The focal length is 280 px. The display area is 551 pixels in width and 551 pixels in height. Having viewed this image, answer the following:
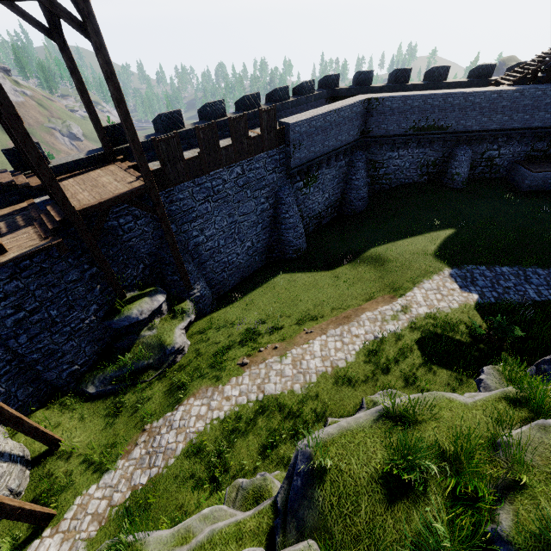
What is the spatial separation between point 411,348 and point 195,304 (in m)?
11.2

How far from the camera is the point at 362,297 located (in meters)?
15.7

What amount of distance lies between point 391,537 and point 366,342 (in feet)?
27.2

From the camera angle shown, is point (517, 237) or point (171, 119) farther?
point (517, 237)

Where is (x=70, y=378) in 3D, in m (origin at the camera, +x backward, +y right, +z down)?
(-11.55, -8.61, 4.31)

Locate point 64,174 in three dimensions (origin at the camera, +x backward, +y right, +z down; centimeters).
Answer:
(-1273, -976, -467)

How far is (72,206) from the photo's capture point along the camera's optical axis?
31.2 ft

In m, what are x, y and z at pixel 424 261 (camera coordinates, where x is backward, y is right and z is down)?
(-16.53, 8.91, -0.85)

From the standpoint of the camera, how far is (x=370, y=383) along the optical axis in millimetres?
10883

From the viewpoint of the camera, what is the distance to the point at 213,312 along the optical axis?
647 inches

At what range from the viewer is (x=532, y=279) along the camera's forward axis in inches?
575

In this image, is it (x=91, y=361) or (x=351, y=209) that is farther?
(x=351, y=209)

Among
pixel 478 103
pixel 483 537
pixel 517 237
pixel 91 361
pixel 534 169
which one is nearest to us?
pixel 483 537

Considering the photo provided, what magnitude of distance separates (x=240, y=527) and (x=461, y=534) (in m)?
3.86

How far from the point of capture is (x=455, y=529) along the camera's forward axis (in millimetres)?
4082

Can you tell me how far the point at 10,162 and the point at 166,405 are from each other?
39.6 ft

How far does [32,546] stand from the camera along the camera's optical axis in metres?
8.13

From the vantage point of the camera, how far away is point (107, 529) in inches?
328

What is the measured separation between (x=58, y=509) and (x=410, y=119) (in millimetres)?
28105

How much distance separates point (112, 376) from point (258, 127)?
56.4ft

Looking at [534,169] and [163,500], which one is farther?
[534,169]

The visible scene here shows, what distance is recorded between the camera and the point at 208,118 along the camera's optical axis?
54.5ft

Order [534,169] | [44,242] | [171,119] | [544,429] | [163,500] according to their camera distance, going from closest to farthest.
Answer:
1. [544,429]
2. [163,500]
3. [44,242]
4. [171,119]
5. [534,169]
